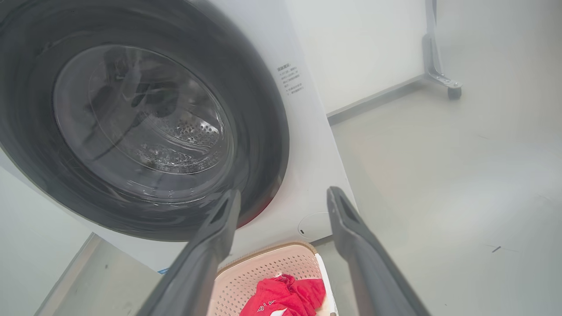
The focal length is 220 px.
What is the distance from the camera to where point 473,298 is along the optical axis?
38.8 centimetres

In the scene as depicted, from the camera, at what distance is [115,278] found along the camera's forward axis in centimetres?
90.2

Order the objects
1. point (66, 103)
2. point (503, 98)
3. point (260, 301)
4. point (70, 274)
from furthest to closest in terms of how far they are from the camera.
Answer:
point (70, 274) > point (503, 98) > point (260, 301) > point (66, 103)

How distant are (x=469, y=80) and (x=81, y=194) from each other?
1.25 metres

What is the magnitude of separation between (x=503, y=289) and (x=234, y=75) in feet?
1.94

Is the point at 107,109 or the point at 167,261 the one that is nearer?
the point at 107,109

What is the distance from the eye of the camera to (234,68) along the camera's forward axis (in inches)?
11.12

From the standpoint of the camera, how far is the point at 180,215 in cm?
47.6

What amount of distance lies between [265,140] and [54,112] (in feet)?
1.12

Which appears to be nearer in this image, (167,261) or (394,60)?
(167,261)

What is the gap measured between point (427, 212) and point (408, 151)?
0.25 meters

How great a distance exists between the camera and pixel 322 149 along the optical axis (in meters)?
0.42

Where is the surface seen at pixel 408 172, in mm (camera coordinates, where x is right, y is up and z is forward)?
(388, 9, 659)

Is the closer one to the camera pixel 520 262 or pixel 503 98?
pixel 520 262

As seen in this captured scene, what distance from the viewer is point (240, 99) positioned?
1.026ft

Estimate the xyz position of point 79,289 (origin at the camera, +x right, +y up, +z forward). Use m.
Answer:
(-0.972, -0.549, 1.000)

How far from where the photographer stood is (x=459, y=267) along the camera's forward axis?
0.43 metres

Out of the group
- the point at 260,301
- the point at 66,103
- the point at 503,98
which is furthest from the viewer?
the point at 503,98

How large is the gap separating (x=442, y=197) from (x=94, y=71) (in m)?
0.76

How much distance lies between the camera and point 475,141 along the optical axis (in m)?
0.62

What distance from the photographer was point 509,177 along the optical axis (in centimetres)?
50.9

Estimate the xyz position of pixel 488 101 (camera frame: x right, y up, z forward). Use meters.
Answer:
(0.698, 0.252, 0.705)

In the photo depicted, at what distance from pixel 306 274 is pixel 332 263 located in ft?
0.24
